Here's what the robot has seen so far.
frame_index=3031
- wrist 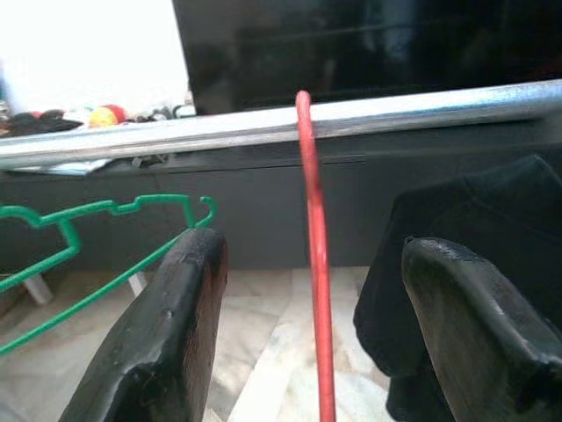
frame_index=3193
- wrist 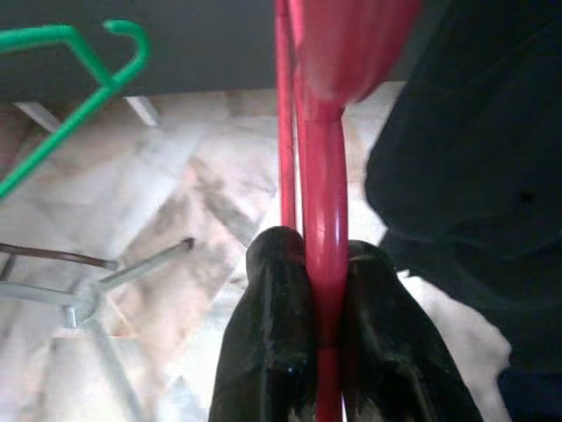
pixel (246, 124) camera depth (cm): 106.5
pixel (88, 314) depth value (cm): 59.7
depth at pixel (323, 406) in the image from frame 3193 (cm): 7.5
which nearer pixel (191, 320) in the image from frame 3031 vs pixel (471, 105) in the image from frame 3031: pixel (191, 320) in the image from frame 3031
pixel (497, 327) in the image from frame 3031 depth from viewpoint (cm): 6.3
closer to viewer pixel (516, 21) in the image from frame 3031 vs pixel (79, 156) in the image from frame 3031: pixel (79, 156) in the image from frame 3031
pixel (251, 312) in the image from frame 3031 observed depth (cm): 115.0
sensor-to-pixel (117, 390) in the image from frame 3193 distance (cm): 81.7
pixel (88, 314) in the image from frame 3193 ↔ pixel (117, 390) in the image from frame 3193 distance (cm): 32.9
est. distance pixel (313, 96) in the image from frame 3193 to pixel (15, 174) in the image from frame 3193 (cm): 17.1
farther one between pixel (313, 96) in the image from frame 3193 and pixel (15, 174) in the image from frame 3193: pixel (15, 174) in the image from frame 3193
